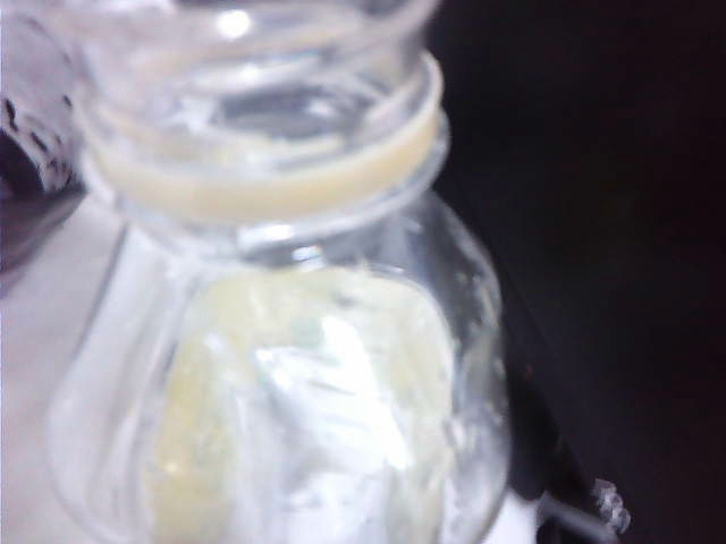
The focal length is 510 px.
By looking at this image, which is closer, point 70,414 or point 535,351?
point 70,414

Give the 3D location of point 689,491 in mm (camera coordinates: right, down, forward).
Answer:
(144, 100, 232)

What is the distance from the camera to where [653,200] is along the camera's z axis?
208 millimetres

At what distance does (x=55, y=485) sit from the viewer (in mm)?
176

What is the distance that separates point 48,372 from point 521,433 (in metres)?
0.264

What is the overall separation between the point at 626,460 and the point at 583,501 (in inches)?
3.83

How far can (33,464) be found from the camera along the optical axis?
174 millimetres

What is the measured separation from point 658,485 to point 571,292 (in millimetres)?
98

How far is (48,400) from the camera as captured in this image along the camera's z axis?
0.603ft

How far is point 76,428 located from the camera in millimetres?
180

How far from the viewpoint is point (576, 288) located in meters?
0.237

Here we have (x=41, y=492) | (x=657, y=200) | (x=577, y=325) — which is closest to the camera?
(x=41, y=492)

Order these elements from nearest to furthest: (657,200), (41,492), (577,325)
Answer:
(41,492)
(657,200)
(577,325)

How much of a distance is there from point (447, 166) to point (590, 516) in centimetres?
23.5

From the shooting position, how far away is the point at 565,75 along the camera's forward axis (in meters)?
0.215

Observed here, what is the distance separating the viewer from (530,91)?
226mm

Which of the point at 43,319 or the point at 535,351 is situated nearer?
the point at 43,319

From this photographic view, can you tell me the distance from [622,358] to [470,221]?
3.71 inches

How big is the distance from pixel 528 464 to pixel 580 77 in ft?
0.768

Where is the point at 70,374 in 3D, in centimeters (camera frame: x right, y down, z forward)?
(-11.0, 3.8, 19.1)

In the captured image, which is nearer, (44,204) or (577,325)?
(44,204)

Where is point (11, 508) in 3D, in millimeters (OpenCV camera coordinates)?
(-115, 77, 165)

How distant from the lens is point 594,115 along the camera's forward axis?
0.212 meters
